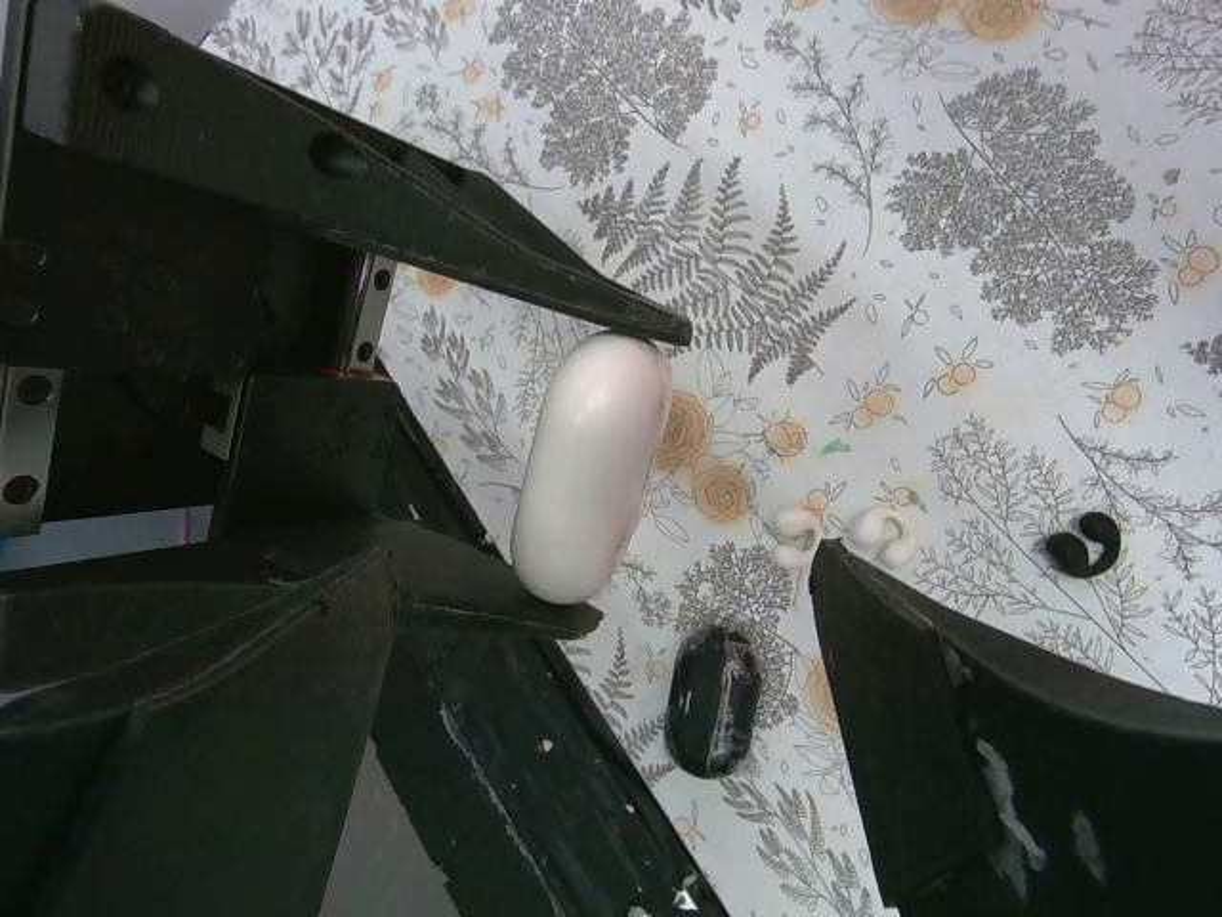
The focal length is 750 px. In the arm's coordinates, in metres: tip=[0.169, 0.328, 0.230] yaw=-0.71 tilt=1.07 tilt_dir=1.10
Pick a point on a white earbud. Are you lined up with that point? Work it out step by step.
White earbud: pixel (881, 526)
Spot straight below the gripper: (796, 572)
Gap right in the picture ≈ 0.038 m
Gap up in the picture ≈ 0.020 m
Picture right, in the arm's axes = (cos(yaw), sin(yaw)) = (cos(-0.71), sin(-0.71)) = (0.758, -0.652)
Picture up, in the arm's axes = (-sin(yaw), cos(yaw)) = (0.652, 0.758)
Move = gap right × picture right + gap up × picture up = 0.038 × (0.758, -0.652) + 0.020 × (0.652, 0.758) = (0.042, -0.010) m
Goal = tip + move = (0.169, 0.328) + (0.042, -0.010) = (0.211, 0.318) m
Length of the move = √(0.042² + (-0.010)²) = 0.043 m
Lined up (within 0.02 m)? 0.043 ≥ 0.02, so no
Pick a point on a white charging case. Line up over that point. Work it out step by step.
White charging case: pixel (600, 428)
Spot straight below the gripper: (796, 572)
Gap right in the picture ≈ -0.001 m
Gap up in the picture ≈ 0.028 m
Picture right, in the arm's axes = (cos(yaw), sin(yaw)) = (cos(-0.71), sin(-0.71)) = (0.758, -0.652)
Picture up, in the arm's axes = (-sin(yaw), cos(yaw)) = (0.652, 0.758)
Move = gap right × picture right + gap up × picture up = -0.001 × (0.758, -0.652) + 0.028 × (0.652, 0.758) = (0.017, 0.022) m
Goal = tip + move = (0.169, 0.328) + (0.017, 0.022) = (0.186, 0.350) m
Length of the move = √(0.017² + 0.022²) = 0.028 m
Lined up before moving (within 0.02 m)? 0.028 ≥ 0.02, so no
